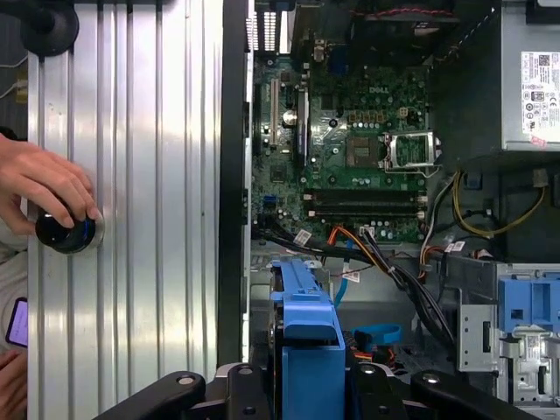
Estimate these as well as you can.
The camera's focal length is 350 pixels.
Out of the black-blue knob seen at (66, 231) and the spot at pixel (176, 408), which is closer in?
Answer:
the spot at pixel (176, 408)
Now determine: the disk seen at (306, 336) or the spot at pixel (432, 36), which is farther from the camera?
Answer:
the spot at pixel (432, 36)
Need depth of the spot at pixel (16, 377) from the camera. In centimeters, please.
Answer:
about 54 centimeters
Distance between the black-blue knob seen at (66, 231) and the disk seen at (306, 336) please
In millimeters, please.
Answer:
about 399 millimeters
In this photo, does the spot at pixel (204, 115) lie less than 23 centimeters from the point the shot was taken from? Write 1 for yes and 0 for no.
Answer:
0
